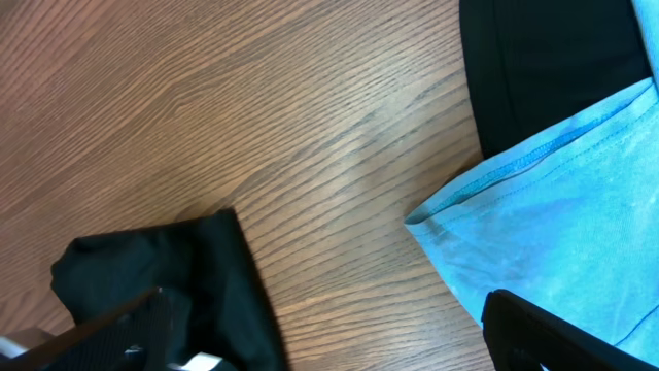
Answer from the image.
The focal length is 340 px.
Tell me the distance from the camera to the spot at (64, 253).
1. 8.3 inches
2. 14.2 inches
2
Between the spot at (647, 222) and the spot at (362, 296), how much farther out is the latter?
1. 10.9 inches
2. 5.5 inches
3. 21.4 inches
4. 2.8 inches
4
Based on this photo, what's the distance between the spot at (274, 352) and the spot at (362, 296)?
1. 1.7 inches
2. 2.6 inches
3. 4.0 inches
3
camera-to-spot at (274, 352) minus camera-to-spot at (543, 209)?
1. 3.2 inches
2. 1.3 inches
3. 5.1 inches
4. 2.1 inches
1
